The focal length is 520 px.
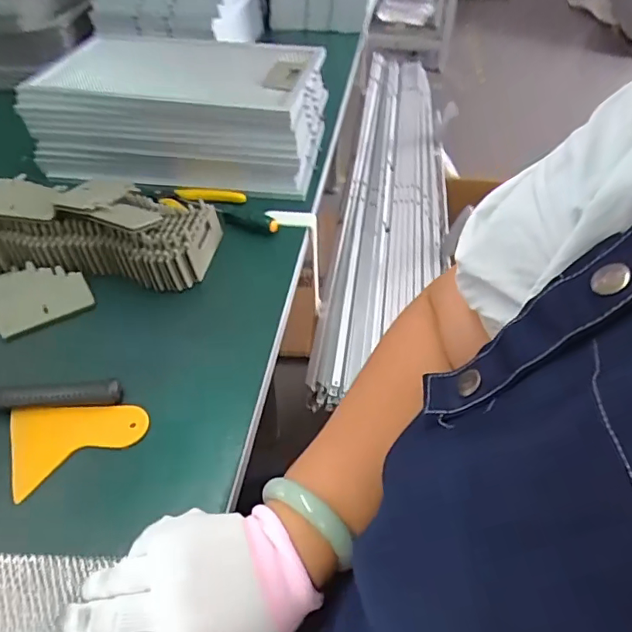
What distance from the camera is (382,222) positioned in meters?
0.833

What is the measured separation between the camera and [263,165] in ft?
2.018

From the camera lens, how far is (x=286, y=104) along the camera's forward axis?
1.859 feet

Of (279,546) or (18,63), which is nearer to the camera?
(279,546)

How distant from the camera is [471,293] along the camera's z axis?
11.54 inches

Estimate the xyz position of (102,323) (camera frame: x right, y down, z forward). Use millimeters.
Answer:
(-209, 7, 509)

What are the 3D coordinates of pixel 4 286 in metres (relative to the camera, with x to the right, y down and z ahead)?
(-0.296, -0.028, 0.493)

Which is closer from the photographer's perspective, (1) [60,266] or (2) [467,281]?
(2) [467,281]

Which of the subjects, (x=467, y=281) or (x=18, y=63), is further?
(x=18, y=63)

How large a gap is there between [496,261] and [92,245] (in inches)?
15.75

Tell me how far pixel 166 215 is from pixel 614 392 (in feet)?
1.503

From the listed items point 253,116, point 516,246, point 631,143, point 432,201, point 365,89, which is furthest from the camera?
point 365,89

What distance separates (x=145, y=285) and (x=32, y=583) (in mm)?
271

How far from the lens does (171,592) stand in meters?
0.285

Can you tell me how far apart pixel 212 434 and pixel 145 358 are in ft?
0.409

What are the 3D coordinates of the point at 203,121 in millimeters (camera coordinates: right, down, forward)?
(-128, -221, 590)

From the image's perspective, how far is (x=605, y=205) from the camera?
0.684 ft

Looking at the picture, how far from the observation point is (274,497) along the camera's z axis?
0.330m

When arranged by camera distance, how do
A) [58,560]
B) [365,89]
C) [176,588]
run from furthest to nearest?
[365,89], [58,560], [176,588]

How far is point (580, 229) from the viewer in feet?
0.712

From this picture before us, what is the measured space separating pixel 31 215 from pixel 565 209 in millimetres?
479

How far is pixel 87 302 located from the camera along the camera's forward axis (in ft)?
1.646

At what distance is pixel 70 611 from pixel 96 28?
2.591 ft
